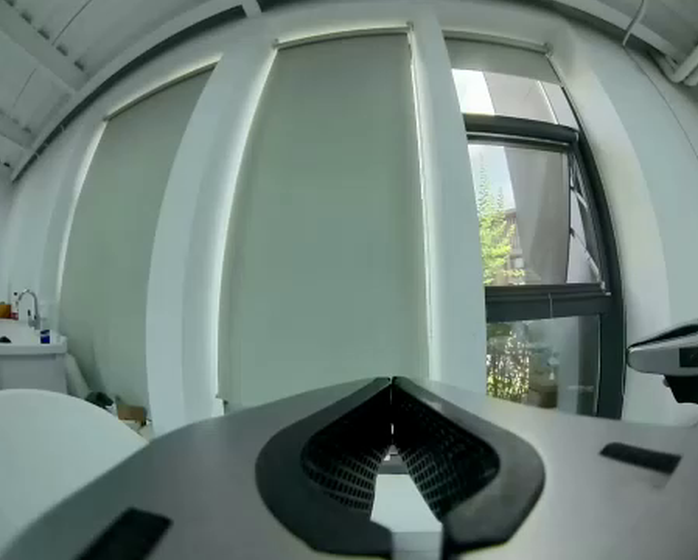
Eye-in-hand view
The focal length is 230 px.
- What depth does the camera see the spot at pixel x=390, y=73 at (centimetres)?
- around 88.0 centimetres
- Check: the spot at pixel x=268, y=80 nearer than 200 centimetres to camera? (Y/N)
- Y
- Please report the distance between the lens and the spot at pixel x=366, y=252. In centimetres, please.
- around 80.1 centimetres
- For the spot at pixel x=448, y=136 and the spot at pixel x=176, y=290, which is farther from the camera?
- the spot at pixel x=176, y=290
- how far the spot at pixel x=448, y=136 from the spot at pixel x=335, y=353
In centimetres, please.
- around 81.7 centimetres
